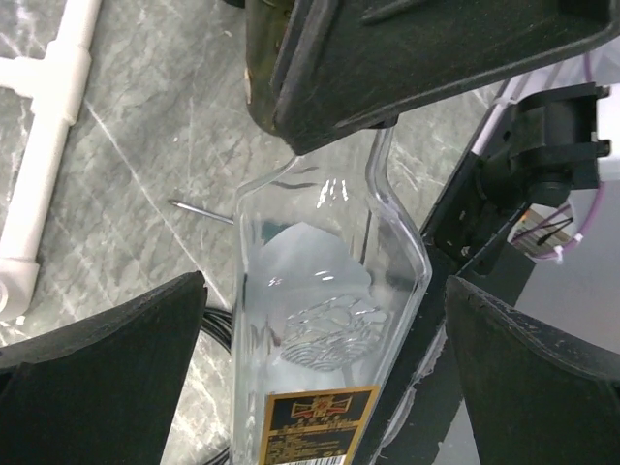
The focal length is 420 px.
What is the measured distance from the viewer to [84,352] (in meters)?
0.08

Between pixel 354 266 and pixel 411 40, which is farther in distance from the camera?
pixel 354 266

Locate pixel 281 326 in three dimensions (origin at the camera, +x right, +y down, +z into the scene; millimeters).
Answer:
(-9, 32, 141)

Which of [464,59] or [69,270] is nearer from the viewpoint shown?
[464,59]

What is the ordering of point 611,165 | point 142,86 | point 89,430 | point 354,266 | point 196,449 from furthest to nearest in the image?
point 142,86, point 196,449, point 611,165, point 354,266, point 89,430

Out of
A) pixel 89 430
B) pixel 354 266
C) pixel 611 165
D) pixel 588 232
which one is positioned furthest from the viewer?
pixel 588 232

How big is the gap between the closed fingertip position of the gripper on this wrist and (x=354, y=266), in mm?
19

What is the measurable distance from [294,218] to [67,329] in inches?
2.58

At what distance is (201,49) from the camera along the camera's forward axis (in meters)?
0.43

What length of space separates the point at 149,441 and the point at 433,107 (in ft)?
1.44

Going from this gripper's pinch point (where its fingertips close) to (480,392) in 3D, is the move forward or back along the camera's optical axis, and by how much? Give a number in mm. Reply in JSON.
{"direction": "back", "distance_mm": 41}

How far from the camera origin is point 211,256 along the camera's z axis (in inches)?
15.48

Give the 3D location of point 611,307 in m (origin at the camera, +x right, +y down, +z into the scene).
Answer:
(0.339, 0.084, 0.441)

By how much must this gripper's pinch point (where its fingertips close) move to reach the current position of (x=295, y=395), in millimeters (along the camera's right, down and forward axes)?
(-10, 43, 9)

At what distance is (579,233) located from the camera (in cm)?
44.4

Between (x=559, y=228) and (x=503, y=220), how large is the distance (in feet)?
0.25

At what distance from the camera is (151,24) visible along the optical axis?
43.0cm

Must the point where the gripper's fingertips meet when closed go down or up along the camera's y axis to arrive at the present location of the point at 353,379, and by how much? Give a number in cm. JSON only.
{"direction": "down", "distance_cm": 3.7}

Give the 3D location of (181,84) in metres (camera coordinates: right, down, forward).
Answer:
(-0.125, -0.146, 0.422)

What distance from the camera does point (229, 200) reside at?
0.41 m

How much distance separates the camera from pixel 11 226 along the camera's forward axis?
1.150ft

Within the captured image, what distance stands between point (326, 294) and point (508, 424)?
0.07 metres

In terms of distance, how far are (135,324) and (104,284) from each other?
306 millimetres

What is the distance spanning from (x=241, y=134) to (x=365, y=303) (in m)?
0.32

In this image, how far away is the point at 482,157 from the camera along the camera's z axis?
1.457 feet

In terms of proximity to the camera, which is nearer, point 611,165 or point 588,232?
point 611,165

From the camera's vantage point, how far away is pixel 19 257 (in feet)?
1.14
